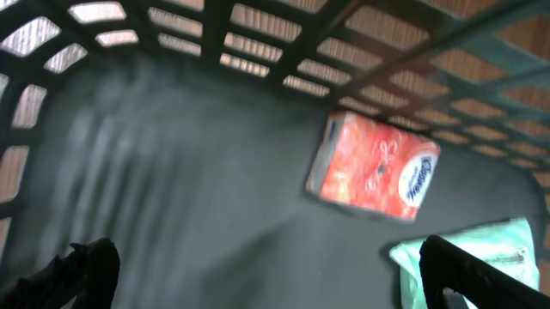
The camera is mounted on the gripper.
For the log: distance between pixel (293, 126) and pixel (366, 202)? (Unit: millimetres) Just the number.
67
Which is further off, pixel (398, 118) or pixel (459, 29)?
pixel (398, 118)
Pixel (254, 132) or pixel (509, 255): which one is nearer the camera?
pixel (254, 132)
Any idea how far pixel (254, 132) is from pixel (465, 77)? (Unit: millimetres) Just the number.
114
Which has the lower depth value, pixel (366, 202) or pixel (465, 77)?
pixel (465, 77)
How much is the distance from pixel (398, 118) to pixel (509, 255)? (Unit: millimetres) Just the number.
145
